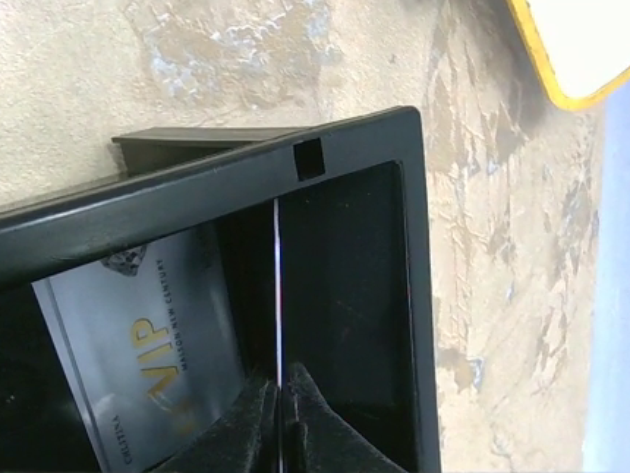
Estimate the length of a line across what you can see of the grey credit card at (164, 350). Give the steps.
Physical size ~ 5.4 cm
Edges: (69, 383), (231, 327)
Size in the image = sqrt((231 - 69)**2 + (383 - 327)**2) = 171 px
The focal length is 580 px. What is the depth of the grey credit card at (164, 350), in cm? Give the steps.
Depth = focal length * physical size / size in the image = 580 * 5.4 / 171 = 18.3 cm
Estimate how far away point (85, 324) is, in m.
0.162
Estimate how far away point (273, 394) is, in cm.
11.7
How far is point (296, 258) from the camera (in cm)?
15.5
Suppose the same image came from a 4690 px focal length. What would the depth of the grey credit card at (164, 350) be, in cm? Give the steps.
Depth = focal length * physical size / size in the image = 4690 * 5.4 / 171 = 148.1 cm
